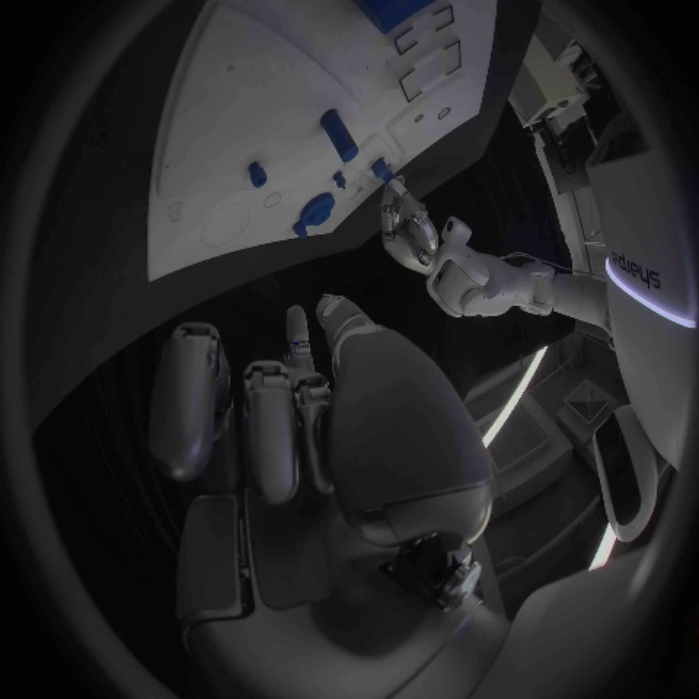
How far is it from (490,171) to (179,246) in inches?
66.27

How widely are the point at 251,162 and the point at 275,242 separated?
0.678 ft

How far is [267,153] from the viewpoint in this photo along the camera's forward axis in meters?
0.122

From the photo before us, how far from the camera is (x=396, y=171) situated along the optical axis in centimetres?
32.0

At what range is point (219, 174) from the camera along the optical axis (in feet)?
0.353

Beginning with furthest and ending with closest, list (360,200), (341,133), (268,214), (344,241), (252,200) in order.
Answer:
(344,241)
(360,200)
(268,214)
(252,200)
(341,133)

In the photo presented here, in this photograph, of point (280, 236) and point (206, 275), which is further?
point (280, 236)

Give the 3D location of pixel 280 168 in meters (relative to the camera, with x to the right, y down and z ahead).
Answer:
(-0.062, -0.137, 0.148)

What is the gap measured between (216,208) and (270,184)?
0.059 meters

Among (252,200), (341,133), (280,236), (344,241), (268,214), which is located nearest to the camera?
(341,133)

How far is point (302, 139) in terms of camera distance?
13.0 cm

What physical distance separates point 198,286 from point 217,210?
5.83 inches

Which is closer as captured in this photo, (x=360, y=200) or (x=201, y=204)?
(x=201, y=204)

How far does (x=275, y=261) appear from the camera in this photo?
1.316ft

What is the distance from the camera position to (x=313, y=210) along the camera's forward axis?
26.7 centimetres

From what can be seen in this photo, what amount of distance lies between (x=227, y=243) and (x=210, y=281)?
0.296 ft

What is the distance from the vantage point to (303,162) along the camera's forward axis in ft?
0.526

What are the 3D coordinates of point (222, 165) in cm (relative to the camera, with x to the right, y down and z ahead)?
(-9.2, -10.9, 10.3)

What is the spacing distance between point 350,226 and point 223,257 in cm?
36.6

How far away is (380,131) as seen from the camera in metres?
0.188

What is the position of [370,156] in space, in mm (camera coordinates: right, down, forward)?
(34, -215, 222)

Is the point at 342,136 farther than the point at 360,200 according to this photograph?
No

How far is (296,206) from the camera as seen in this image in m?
0.251
